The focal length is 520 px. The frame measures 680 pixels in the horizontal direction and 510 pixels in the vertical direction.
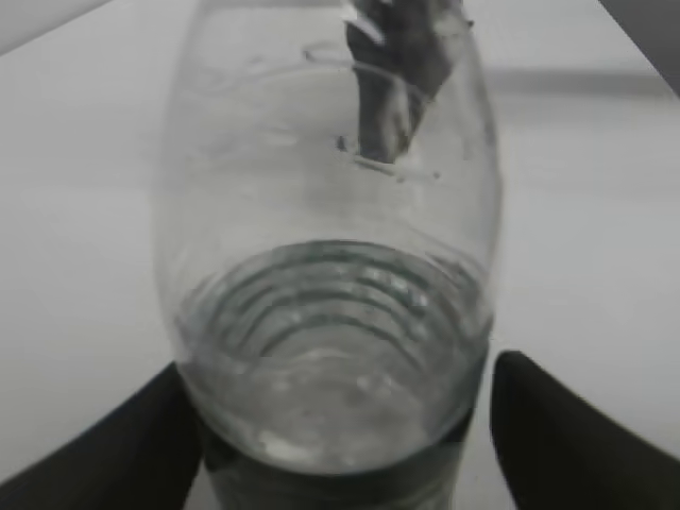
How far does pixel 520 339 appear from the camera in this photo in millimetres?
198

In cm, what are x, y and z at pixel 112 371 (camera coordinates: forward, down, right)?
(19.2, 4.9, -8.3)

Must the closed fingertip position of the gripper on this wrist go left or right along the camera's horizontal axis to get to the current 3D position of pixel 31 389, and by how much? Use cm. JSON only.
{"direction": "left", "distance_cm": 11.2}

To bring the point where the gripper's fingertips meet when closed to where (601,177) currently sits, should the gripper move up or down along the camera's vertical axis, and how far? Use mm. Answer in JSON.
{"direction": "up", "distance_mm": 68}

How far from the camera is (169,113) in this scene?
1.229 feet

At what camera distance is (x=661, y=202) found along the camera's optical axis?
0.883ft

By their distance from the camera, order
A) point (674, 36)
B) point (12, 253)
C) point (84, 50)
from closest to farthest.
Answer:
point (12, 253), point (84, 50), point (674, 36)

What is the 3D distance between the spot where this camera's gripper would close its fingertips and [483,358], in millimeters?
88

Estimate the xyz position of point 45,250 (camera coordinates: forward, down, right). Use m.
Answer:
(0.252, 0.006, -0.141)

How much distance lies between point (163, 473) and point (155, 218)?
0.648 ft

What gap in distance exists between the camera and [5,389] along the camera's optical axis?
0.614 ft

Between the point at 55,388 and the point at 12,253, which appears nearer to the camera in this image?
the point at 55,388

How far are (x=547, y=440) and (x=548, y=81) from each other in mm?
374

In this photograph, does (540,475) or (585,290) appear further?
(585,290)

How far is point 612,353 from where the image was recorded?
191 millimetres

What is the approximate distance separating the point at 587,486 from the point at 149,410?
0.235 ft

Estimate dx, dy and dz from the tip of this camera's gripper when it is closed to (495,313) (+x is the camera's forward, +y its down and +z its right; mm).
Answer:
(89, -5, 59)

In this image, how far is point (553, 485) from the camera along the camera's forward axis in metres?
0.091

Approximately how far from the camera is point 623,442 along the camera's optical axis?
3.20 inches

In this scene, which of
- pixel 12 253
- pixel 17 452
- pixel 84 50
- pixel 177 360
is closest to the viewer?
pixel 17 452

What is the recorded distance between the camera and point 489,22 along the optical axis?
0.534 m

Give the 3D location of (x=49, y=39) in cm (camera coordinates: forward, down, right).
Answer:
(52.6, -19.8, -29.0)

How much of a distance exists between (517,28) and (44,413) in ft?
1.682

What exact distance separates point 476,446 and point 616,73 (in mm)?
365

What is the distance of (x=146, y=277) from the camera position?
0.234m

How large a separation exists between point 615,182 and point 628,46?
0.258 m

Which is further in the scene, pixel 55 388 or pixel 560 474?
pixel 55 388
